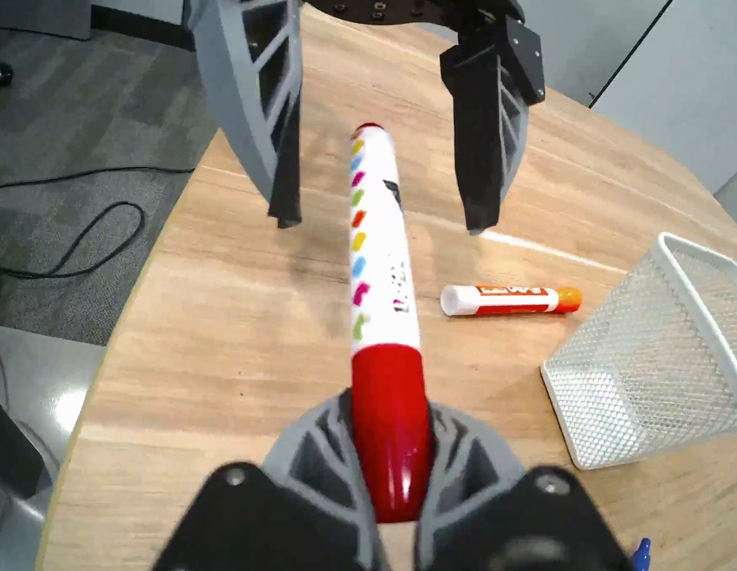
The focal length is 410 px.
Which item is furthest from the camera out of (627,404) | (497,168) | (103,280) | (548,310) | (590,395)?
(103,280)

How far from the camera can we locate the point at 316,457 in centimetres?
7.7

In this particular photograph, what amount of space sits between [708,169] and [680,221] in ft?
7.425

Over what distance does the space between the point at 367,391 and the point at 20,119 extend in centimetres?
165.1

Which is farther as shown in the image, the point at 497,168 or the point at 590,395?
the point at 590,395

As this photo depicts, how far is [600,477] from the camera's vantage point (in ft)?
0.705

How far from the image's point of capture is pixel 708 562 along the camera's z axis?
201 millimetres

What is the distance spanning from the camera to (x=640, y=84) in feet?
5.712

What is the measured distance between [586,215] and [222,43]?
430mm

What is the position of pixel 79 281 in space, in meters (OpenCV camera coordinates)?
(-0.698, -0.010, 0.941)

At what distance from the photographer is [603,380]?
198mm

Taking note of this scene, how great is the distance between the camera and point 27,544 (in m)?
0.546

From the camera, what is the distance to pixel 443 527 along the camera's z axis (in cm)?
6.0

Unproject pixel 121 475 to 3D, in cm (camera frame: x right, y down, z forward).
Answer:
(-9.0, 6.9, 14.0)

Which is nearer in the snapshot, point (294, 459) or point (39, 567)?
point (294, 459)

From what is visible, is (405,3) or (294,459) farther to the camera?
(405,3)

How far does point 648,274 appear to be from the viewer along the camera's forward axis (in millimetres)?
176

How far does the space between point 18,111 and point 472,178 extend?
65.20 inches

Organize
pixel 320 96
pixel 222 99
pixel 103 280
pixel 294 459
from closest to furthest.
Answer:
1. pixel 294 459
2. pixel 222 99
3. pixel 320 96
4. pixel 103 280

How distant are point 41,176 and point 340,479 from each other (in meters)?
1.404

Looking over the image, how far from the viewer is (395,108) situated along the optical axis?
40.4 centimetres

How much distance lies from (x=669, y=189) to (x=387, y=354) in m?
0.791

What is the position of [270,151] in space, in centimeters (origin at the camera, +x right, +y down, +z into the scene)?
(-2.5, -3.5, 10.5)
